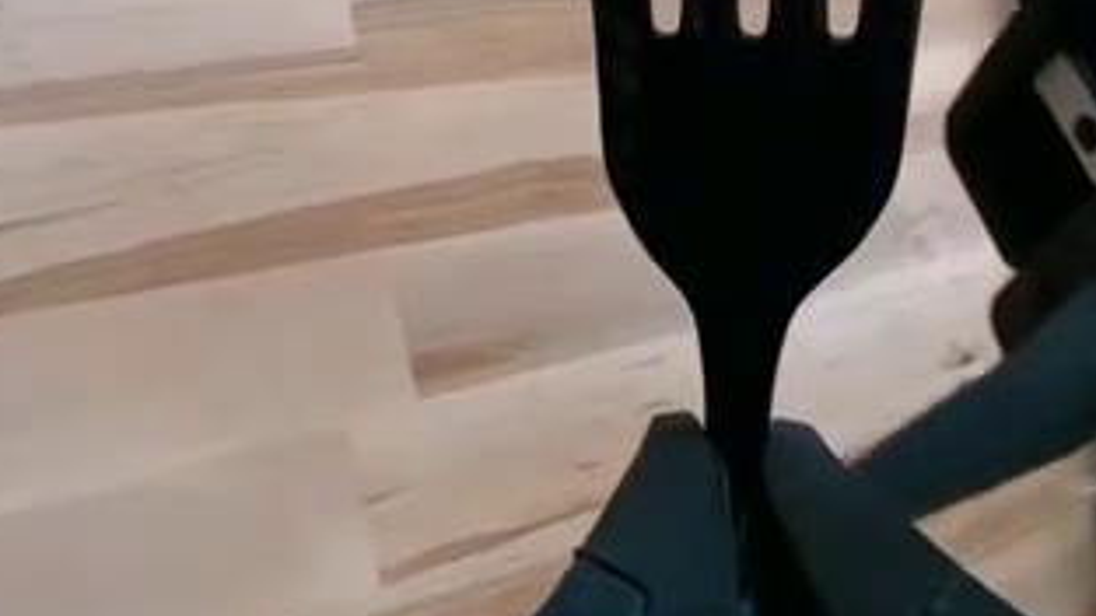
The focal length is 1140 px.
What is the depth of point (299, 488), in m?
0.295
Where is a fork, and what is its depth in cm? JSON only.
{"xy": [754, 120], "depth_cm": 9.5}
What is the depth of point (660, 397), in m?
0.370
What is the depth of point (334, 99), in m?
0.312
